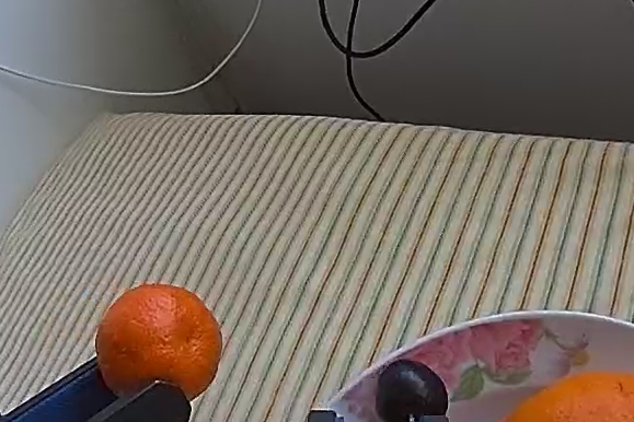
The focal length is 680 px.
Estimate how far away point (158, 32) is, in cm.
56.4
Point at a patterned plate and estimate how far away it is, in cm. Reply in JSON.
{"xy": [493, 360], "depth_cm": 24.0}
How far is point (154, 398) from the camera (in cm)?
17.0
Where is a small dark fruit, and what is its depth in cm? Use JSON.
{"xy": [407, 390], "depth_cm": 23.2}
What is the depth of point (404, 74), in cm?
51.7
